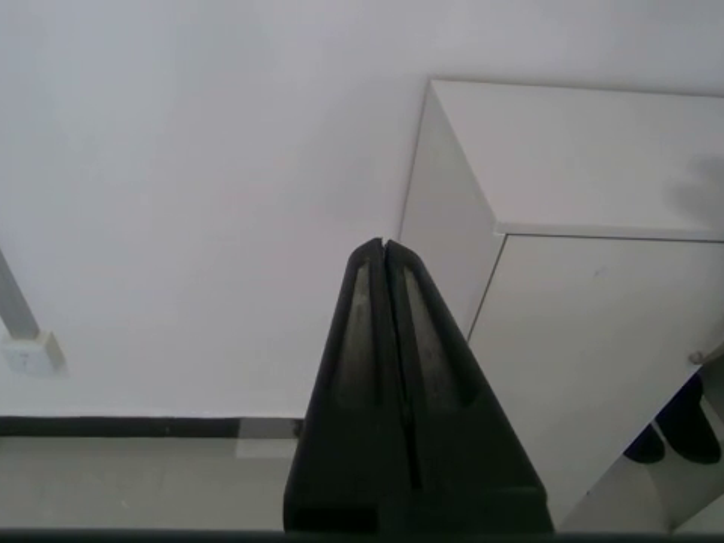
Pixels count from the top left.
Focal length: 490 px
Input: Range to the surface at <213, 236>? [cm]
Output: 74.6 cm.
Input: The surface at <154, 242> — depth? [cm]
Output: 74.5 cm.
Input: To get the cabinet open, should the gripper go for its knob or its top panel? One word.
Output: Knob
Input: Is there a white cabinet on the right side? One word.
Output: Yes
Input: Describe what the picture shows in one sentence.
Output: A closed black gripper points toward a plain white wall, with a white cabinet on the right, a small white box with a grey strip on the left, and a dark baseboard above a pale floor.
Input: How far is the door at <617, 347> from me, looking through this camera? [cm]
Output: 50.1 cm.
